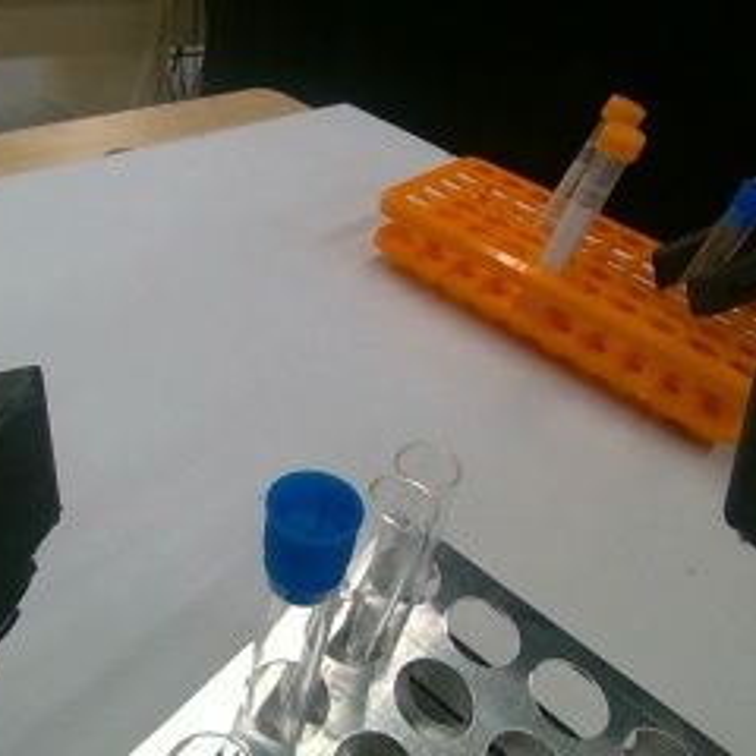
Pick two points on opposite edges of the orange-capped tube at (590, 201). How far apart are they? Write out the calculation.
Actual span ≈ 7.8 cm
Endpoints: (556, 269), (627, 128)
Apparent span = √((627 - 556)² + (269 - 128)²) = 158 px
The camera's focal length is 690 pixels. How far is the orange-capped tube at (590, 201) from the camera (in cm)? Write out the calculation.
Depth = focal length · actual span / apparent span = 690 · 7.8 / 158 = 34.1 cm
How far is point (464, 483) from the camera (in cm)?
31.2
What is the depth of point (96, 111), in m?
2.030
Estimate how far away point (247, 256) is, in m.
0.422
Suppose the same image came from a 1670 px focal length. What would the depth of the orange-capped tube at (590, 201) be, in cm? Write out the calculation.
Depth = focal length · actual span / apparent span = 1670 · 7.8 / 158 = 82.4 cm
